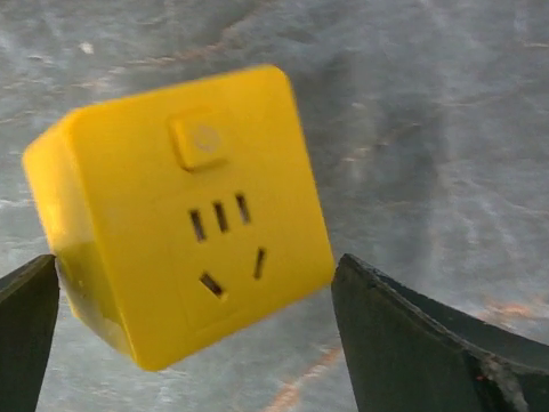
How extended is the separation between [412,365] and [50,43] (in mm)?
157

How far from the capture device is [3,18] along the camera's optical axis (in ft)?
0.556

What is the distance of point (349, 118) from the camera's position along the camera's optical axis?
0.557 feet

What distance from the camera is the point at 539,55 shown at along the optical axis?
0.164 metres

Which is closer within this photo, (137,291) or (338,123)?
(137,291)

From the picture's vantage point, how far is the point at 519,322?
179 millimetres

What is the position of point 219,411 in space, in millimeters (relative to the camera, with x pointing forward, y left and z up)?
(193, 22, -81)

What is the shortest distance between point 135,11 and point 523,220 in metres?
0.147

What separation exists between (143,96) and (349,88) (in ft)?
0.276

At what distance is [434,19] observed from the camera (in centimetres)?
16.3

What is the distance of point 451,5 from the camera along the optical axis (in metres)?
0.162

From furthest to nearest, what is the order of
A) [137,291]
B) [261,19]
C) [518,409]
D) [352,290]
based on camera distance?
[261,19] > [352,290] > [137,291] > [518,409]

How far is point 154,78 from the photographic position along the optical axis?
0.560 ft

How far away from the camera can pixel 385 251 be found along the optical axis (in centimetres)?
17.8

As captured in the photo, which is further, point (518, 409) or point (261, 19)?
point (261, 19)

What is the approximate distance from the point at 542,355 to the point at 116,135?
85 mm

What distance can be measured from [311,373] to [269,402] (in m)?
0.020

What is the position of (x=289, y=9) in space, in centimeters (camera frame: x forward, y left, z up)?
(16.4, -0.4, 6.4)

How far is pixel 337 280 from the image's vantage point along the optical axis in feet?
0.486

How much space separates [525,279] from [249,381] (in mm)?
103

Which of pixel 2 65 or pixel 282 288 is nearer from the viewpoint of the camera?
pixel 282 288

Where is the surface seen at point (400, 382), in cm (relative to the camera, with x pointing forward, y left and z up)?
(10.5, -2.5, -3.6)

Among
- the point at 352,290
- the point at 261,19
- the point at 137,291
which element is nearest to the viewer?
the point at 137,291
